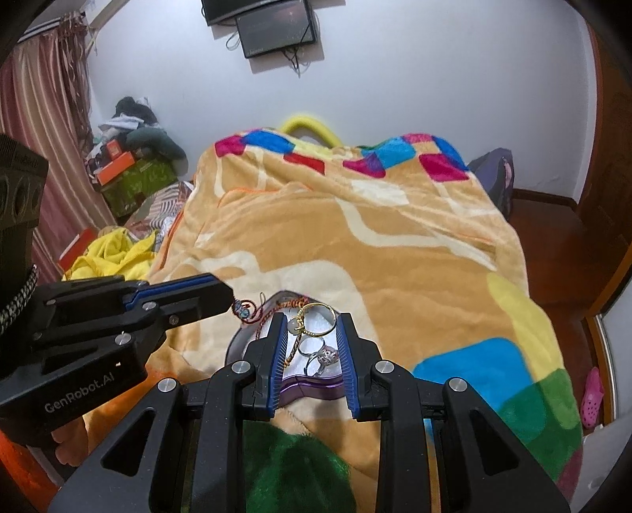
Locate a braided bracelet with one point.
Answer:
[290, 355]

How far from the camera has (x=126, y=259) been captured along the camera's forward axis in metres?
0.517

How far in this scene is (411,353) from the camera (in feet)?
0.562

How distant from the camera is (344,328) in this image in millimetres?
107

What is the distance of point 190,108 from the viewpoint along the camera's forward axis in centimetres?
125.3

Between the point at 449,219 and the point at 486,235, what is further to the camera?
the point at 449,219

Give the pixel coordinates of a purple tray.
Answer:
(252, 336)

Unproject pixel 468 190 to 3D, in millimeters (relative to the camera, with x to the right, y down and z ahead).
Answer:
(363, -160, 451)

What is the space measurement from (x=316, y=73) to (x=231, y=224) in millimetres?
1184

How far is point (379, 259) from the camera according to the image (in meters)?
0.250

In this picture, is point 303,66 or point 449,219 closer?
point 449,219

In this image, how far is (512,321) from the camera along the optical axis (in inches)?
6.21

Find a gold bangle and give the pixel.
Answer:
[316,320]

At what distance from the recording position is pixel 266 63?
1011mm

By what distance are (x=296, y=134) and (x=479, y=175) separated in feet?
3.458

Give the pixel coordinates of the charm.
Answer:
(244,310)

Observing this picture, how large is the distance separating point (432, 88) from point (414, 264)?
1.275 metres

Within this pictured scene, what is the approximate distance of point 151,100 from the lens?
1.207 metres

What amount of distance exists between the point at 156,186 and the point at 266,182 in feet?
4.584

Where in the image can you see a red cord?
(276, 310)

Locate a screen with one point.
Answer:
(276, 33)

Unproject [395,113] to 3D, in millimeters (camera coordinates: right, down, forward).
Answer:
(479, -807, 1094)

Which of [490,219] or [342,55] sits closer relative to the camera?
[490,219]
